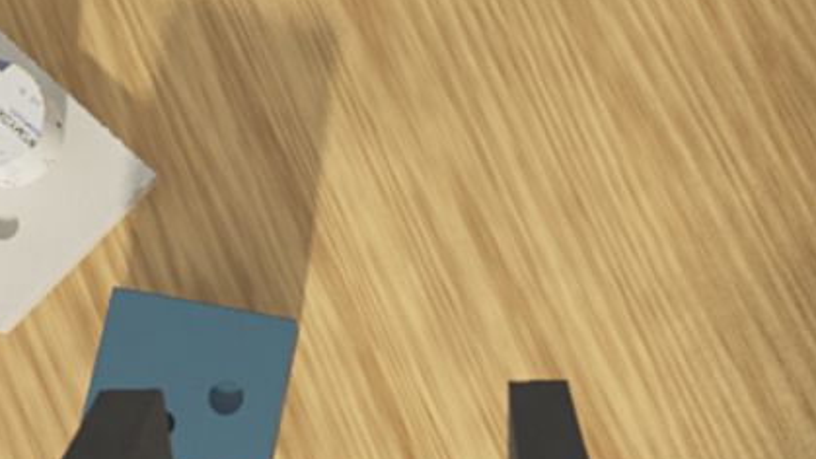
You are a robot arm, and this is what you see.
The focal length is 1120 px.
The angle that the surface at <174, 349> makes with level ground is 0°.
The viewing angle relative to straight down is 9°.
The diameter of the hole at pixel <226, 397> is 11 mm.
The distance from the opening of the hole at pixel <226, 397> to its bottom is 4 mm.
